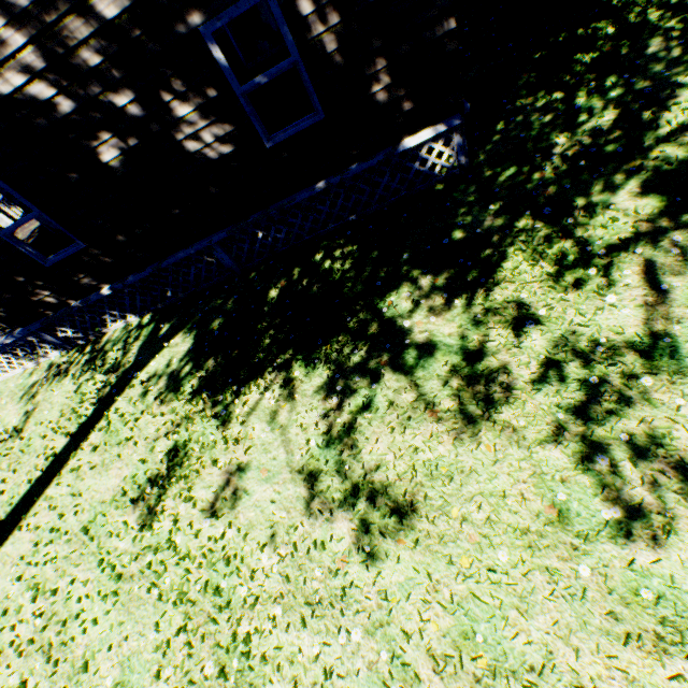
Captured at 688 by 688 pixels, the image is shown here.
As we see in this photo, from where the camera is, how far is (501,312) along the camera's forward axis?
4523mm

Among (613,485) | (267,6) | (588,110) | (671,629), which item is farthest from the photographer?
(267,6)

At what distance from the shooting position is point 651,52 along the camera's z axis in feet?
20.2

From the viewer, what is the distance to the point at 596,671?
2686mm

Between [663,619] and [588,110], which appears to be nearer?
[663,619]

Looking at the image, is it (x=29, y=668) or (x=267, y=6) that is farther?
(x=267, y=6)

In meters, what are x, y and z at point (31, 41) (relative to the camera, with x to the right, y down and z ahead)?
(-3.87, -3.75, 4.26)

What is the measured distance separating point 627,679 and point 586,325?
318 cm

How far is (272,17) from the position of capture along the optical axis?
38.3ft

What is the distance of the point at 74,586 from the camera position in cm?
496

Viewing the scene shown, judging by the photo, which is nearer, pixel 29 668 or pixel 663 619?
pixel 663 619

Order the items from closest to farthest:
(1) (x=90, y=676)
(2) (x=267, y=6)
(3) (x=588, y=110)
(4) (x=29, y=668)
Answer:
(1) (x=90, y=676), (4) (x=29, y=668), (3) (x=588, y=110), (2) (x=267, y=6)

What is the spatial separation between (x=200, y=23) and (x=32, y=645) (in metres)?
8.56

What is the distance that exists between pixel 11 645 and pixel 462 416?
698cm

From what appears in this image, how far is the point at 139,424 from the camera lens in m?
6.26

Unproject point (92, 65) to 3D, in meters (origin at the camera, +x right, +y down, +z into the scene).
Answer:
(-3.29, -3.66, 4.51)

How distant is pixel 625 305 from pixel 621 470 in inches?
76.3

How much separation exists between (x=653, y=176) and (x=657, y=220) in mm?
872

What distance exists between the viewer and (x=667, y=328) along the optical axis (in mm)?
3746

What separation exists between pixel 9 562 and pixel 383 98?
31.6ft

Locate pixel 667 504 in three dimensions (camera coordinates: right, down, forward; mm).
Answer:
(2837, 1412, 3021)

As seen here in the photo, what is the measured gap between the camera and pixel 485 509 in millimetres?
3525

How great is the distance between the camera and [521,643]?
9.59 ft
